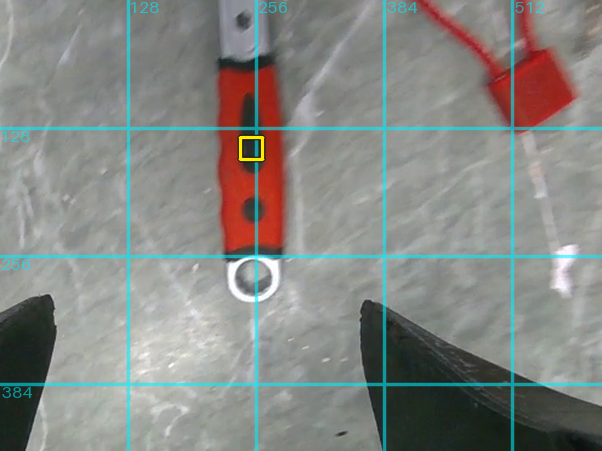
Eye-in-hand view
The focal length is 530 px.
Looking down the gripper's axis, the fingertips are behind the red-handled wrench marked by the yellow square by 135 millimeters.
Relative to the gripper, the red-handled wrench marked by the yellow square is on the right.
